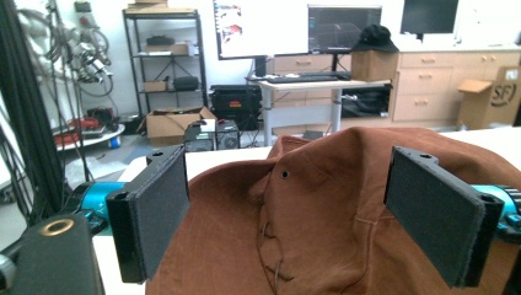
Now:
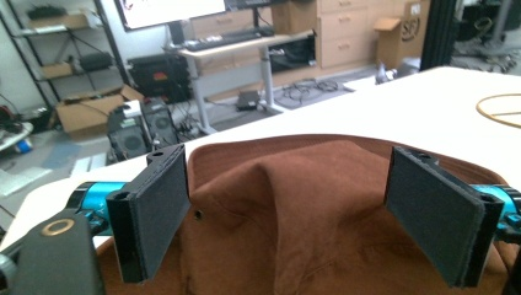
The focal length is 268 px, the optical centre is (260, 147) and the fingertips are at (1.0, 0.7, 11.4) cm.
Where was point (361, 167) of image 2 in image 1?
[445, 145]
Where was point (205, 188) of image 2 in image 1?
[299, 148]
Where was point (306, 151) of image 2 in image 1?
[393, 128]
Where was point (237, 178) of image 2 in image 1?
[331, 139]
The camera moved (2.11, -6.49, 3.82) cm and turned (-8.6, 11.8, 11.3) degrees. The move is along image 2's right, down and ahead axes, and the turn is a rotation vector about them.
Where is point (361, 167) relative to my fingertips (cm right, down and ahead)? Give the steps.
In image 1: (445, 145)
Lens distortion: small
Corrected for the turn = (445, 145) rotated by (8.6, -11.8, -11.3) degrees = (369, 79)
Disparity in y = 79 - 167 = -88 px
Pixels from centre = 79 - 147 = -68 px
Depth = (focal length * move down - pixels from centre * move ahead) / disparity = (268 * (-6.49) - (-68) * 3.82) / (-88) = (-1739.32 - (-259.76)) / (-88) = -1479.56 / (-88) = 16.8 cm
Right of the camera = (x - centre x) * depth / focal length = (361 - 260) * 16.8 / 268 = 6.3 cm
Down from the camera = (y - centre y) * depth / focal length = (167 - 147) * 16.8 / 268 = 1.3 cm
Offset = (right, down, depth) - fingertips = (6.3, 1.3, 16.8) - (1.0, 0.7, 11.4) = (5.3, 0.6, 5.4) cm
Between the fingers? no
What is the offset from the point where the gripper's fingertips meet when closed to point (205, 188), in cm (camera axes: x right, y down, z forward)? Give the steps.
In image 1: (299, 148)
Lens distortion: small
Corrected for the turn = (299, 148) rotated by (8.6, -11.8, -11.3) degrees = (239, 105)
Disparity in y = 105 - 188 = -83 px
Pixels from centre = 105 - 147 = -42 px
Depth = (focal length * move down - pixels from centre * move ahead) / disparity = (268 * (-6.49) - (-42) * 3.82) / (-83) = (-1739.32 - (-160.44)) / (-83) = -1578.88 / (-83) = 19.0 cm
Right of the camera = (x - centre x) * depth / focal length = (205 - 260) * 19.0 / 268 = -3.9 cm
Down from the camera = (y - centre y) * depth / focal length = (188 - 147) * 19.0 / 268 = 2.9 cm
Offset = (right, down, depth) - fingertips = (-3.9, 2.9, 19.0) - (1.0, 0.7, 11.4) = (-4.9, 2.2, 7.6) cm
Between the fingers? no
